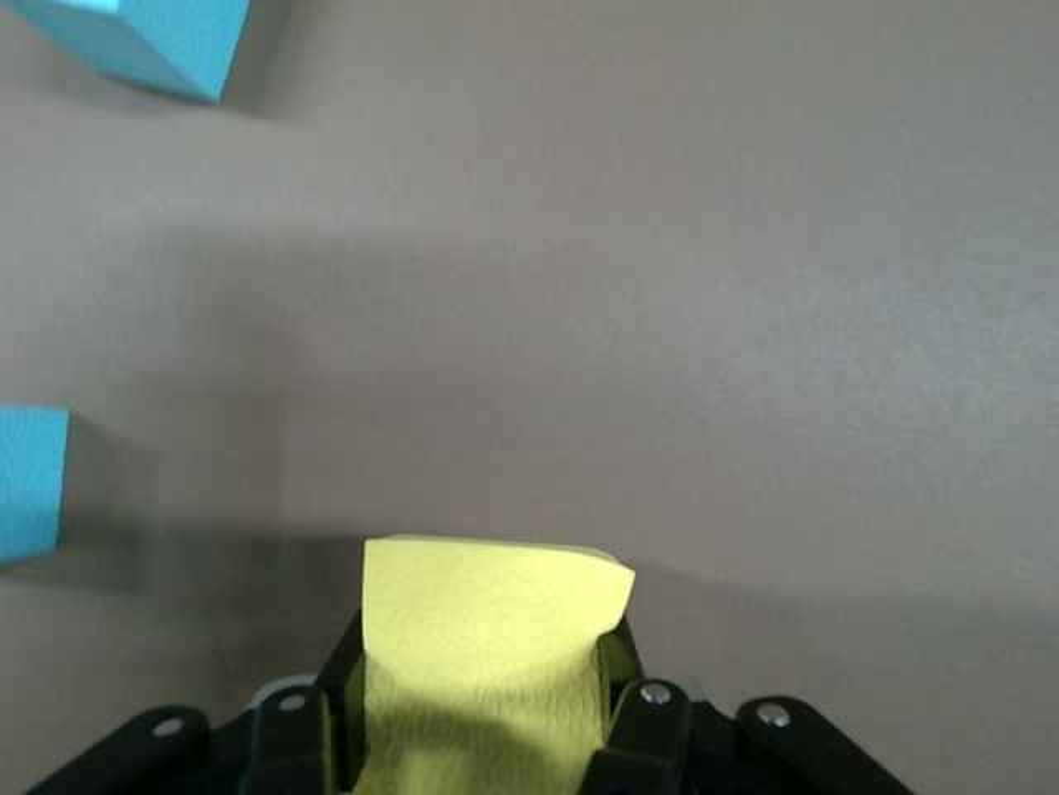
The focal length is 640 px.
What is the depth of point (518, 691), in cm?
13.1
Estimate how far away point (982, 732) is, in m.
0.232
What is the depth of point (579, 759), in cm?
12.9
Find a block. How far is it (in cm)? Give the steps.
Location: (30, 431)
Edges: (34, 408), (34, 554)
Size in pixels = 554 − 408 = 146 px
Actual size ≈ 5.8 cm
Depth = focal length × actual size ÷ size in pixels = 640 × 5.8 ÷ 146 = 25.4 cm
